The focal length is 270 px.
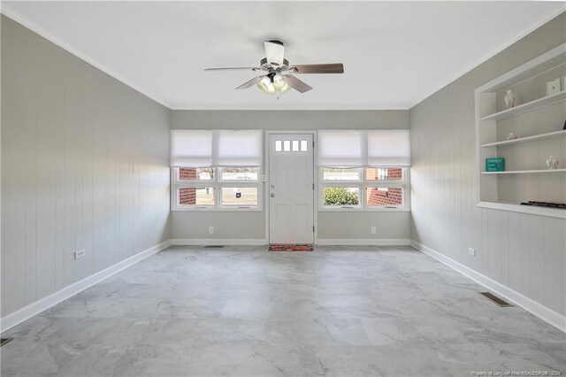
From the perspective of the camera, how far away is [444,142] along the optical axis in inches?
150

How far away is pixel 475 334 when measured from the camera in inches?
80.6

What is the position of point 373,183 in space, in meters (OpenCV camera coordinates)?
(1.71, -0.09, 5.00)

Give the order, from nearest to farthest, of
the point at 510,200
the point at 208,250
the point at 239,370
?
the point at 239,370 < the point at 510,200 < the point at 208,250

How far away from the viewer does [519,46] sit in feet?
8.41

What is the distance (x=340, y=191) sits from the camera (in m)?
5.07

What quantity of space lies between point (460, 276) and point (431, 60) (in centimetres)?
263

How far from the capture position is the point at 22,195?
224 centimetres

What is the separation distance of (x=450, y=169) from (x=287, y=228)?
2784 millimetres

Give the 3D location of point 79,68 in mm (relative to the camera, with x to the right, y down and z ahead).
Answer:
(-2207, -1297, 2879)

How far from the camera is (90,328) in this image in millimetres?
2131

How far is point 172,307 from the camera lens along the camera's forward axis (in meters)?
2.48

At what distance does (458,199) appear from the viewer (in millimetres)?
3488

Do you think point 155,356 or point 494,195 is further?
point 494,195

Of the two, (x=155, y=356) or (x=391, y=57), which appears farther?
(x=391, y=57)

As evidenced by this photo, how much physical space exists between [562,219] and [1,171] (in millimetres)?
4477

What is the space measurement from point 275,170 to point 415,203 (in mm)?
2591

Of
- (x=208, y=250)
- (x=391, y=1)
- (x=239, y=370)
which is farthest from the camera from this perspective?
(x=208, y=250)

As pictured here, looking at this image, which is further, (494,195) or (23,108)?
(494,195)

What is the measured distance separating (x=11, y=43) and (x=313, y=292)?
3.48 meters

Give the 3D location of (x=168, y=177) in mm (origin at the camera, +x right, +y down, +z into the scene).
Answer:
(-2111, -204, 4902)

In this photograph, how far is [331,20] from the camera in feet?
7.63

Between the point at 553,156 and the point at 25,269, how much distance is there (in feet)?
15.3
